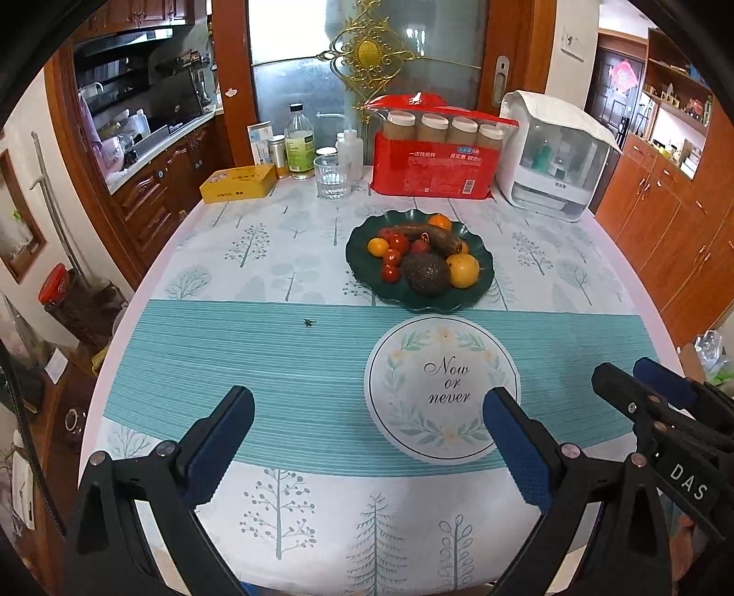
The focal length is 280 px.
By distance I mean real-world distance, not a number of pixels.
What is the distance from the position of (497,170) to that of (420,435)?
67.4cm

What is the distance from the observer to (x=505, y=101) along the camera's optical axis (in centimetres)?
49.3

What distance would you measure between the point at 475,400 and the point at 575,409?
0.532ft

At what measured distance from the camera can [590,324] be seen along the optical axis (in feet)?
1.26

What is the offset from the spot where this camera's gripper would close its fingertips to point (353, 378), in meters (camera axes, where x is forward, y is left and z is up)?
(0.203, 0.015, -0.046)

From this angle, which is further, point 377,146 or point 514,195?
point 514,195

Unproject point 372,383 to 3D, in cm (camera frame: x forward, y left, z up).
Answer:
(33.0, -0.8, -8.6)

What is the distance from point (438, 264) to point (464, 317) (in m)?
0.09

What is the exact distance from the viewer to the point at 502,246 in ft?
1.64

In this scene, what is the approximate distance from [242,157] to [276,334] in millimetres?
608

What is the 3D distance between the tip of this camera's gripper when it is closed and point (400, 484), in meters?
0.20

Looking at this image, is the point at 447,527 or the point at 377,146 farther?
the point at 377,146

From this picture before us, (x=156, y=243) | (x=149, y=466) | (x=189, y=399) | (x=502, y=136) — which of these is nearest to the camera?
(x=149, y=466)

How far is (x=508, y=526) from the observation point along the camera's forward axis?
214 mm

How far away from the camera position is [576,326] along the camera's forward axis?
38.2 centimetres

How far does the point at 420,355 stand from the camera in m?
0.35

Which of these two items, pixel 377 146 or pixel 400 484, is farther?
pixel 377 146

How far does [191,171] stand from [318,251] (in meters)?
1.67

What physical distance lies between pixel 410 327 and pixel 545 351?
0.21m

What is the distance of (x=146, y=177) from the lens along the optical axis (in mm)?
1038

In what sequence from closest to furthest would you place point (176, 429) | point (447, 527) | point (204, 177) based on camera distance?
1. point (447, 527)
2. point (176, 429)
3. point (204, 177)

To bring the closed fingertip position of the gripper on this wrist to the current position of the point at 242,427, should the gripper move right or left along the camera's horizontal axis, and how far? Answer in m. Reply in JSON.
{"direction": "left", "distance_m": 0.048}

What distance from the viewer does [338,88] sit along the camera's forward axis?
0.56m

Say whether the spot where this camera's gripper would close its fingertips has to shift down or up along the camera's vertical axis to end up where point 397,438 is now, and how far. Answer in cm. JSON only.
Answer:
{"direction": "down", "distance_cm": 10.6}

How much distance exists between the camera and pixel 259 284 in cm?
42.5

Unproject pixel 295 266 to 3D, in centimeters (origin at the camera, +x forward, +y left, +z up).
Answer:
(45.2, 11.6, 7.4)

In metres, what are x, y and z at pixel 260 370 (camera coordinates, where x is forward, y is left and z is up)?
(0.336, 0.134, -0.076)
